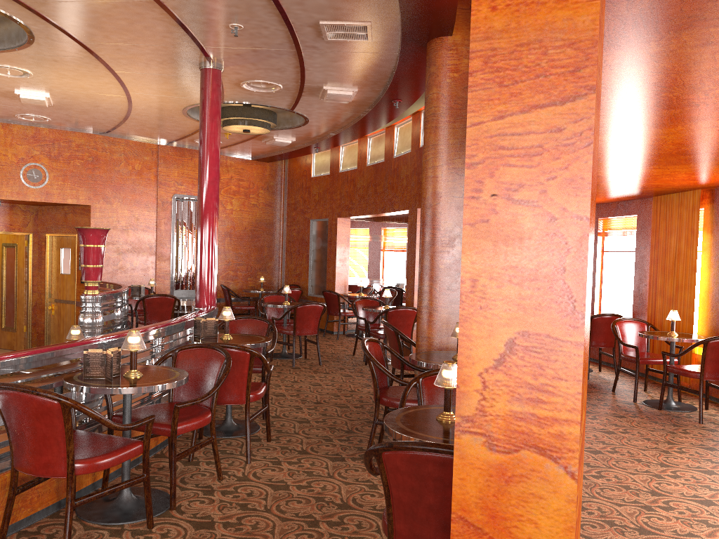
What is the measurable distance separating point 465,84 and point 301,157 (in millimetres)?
7395

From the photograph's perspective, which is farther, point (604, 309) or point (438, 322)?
point (604, 309)

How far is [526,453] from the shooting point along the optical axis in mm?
1342

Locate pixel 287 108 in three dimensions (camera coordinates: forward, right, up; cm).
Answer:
(774, -89, 211)

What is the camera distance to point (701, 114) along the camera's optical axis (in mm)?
3410

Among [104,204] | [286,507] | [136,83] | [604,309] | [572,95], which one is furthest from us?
[104,204]

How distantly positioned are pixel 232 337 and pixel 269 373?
728mm

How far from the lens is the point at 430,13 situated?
175 inches

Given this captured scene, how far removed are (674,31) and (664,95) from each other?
92 centimetres

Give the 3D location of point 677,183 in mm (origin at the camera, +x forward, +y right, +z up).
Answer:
(6338, 3234, 964)

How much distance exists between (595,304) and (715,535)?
5.90 metres

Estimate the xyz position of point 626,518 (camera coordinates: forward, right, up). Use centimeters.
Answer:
(346, 148, -134)

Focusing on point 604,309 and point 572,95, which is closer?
point 572,95

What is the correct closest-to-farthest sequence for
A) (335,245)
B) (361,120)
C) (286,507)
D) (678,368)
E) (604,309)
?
(286,507)
(678,368)
(361,120)
(604,309)
(335,245)

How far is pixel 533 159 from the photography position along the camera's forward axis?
1.32m

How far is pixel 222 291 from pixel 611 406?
7.43m

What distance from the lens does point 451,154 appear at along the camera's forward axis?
4911 mm

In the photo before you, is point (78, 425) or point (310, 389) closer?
point (78, 425)

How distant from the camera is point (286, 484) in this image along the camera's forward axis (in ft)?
12.5

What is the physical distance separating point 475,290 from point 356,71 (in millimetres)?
5155

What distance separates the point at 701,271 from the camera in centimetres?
681

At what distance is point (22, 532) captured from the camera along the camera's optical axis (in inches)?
120

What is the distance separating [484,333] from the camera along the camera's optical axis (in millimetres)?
1372
